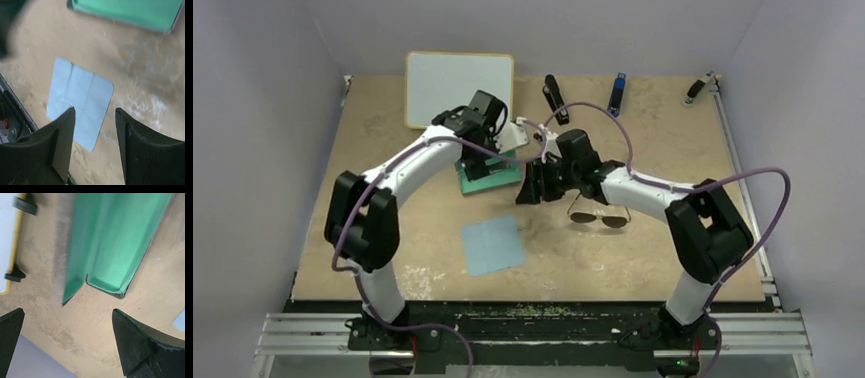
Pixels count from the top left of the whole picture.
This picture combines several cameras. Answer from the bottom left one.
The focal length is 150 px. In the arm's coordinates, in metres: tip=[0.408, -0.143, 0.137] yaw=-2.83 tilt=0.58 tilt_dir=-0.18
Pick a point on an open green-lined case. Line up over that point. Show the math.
Open green-lined case: pixel (112, 243)
Where the gripper would land: (105, 270)
Offset right in the image ≈ 0.006 m
Offset up in the image ≈ 0.041 m
Image right, in the arm's axes = (cos(yaw), sin(yaw)) = (cos(-2.83), sin(-2.83)) = (-0.952, -0.307)
Image up, in the arm's axes = (-sin(yaw), cos(yaw)) = (0.307, -0.952)
Move = offset right * image right + offset up * image up = 0.006 * (-0.952, -0.307) + 0.041 * (0.307, -0.952) = (0.007, -0.041) m
Goal = tip + move = (0.408, -0.143) + (0.007, -0.041) = (0.415, -0.184) m
Distance to move = sqrt(0.007^2 + (-0.041)^2) = 0.042 m
Lined up before the move (within 0.02 m)? 0.042 >= 0.02, so no
